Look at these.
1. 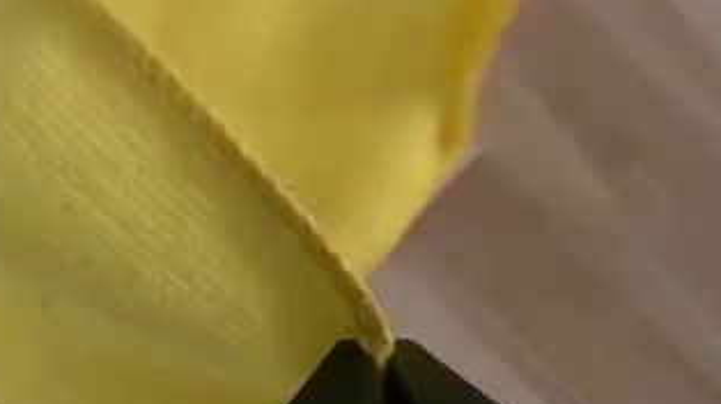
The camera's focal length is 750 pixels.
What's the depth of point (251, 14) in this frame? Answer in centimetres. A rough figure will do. roughly 15 centimetres
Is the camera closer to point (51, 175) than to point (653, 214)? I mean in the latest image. yes
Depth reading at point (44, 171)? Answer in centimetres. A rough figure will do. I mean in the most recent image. roughly 13 centimetres
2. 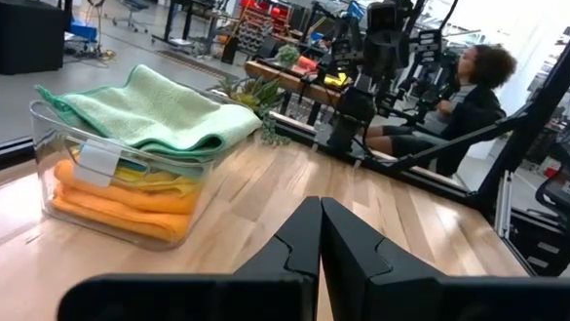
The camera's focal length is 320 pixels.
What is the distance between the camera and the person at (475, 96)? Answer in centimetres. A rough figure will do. roughly 160 centimetres
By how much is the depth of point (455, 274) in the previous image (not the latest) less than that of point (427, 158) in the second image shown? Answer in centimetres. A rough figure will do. 55 centimetres
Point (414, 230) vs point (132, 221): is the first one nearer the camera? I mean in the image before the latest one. no
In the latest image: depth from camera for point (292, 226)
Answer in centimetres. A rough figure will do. roughly 8 centimetres
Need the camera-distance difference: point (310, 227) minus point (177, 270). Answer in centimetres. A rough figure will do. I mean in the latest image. roughly -23 centimetres
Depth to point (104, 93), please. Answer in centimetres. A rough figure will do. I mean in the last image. roughly 34 centimetres
